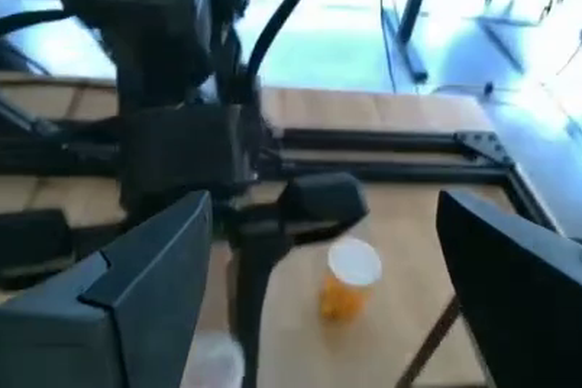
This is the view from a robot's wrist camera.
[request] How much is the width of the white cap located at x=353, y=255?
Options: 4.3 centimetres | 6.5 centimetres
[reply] 4.3 centimetres
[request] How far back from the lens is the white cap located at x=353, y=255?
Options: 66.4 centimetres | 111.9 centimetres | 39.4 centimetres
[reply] 39.4 centimetres
